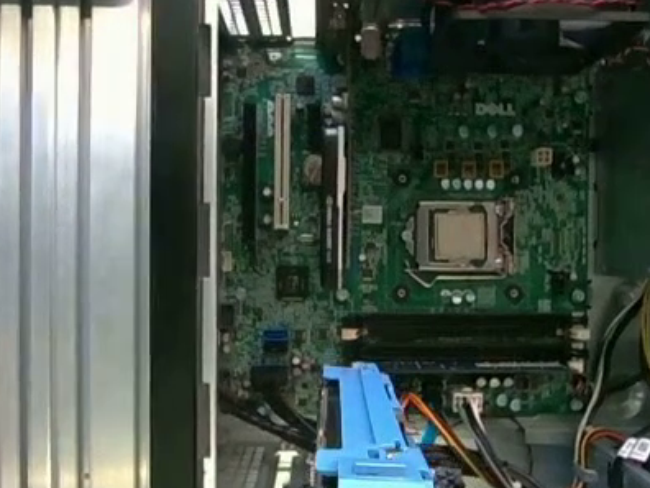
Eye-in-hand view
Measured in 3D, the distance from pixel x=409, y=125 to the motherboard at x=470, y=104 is 1.7 inches.
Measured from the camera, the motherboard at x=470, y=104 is 16.9 inches away.
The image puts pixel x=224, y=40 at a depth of 16.7 inches.
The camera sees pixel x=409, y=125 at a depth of 16.9 inches.
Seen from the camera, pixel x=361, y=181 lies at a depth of 16.8 inches.
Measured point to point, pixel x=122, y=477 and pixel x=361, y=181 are 10.2 inches apart.
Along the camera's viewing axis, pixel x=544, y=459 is 17.1 inches out.
